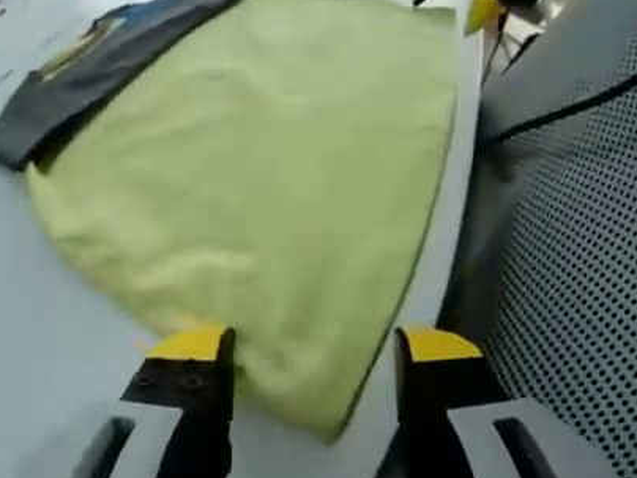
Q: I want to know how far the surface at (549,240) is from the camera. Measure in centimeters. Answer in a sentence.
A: The surface at (549,240) sits 11.8 centimeters from the camera.
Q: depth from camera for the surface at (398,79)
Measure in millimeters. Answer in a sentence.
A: In camera coordinates, the surface at (398,79) has a depth of 207 millimeters.
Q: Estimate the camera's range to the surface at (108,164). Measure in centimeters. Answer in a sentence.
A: The camera sees the surface at (108,164) at a depth of 17.1 centimeters.
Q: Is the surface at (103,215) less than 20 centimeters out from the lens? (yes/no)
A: Yes
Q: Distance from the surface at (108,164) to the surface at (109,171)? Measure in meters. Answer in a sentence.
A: distance from the surface at (109,171) to the surface at (108,164) is roughly 0.006 meters
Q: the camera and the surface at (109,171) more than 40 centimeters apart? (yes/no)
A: No
